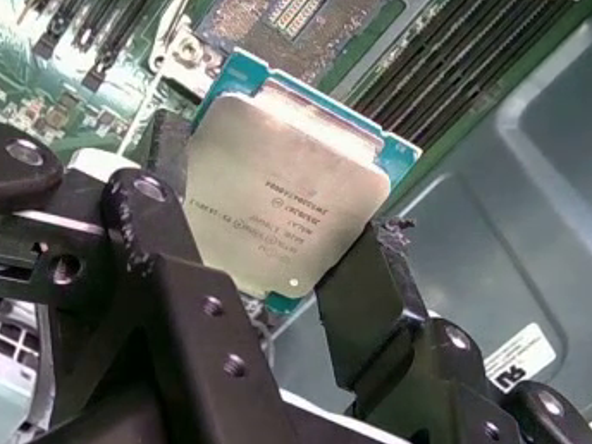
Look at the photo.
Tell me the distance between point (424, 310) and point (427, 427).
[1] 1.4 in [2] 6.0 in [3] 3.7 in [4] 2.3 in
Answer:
1
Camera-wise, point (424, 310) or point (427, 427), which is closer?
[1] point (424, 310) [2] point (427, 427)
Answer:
2
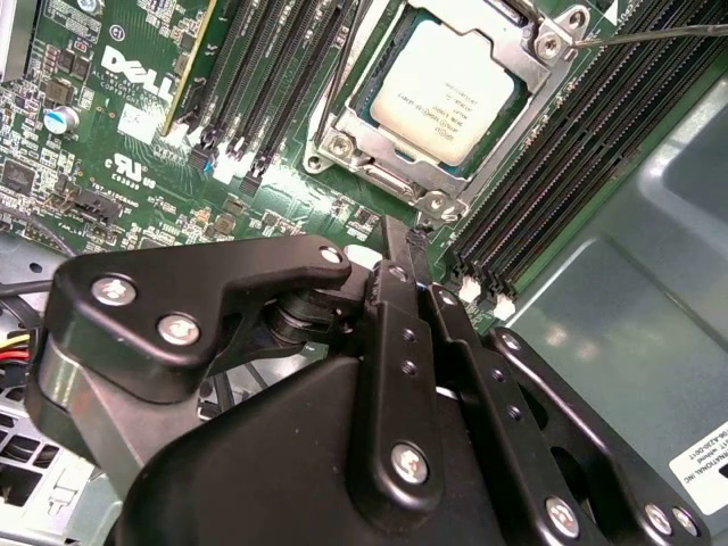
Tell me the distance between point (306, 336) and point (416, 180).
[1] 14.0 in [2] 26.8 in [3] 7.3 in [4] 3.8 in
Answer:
4
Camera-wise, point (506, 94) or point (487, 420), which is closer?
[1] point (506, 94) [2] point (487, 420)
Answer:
2
